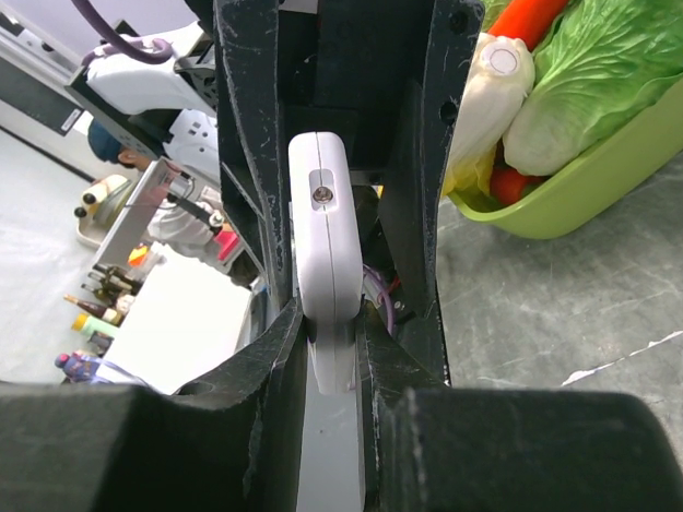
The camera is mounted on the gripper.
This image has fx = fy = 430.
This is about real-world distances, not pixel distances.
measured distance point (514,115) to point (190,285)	2686 mm
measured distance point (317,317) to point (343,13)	117 mm
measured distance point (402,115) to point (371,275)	404 mm
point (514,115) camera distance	325 mm
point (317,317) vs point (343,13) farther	point (343,13)
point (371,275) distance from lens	578 mm
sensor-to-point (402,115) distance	184 mm
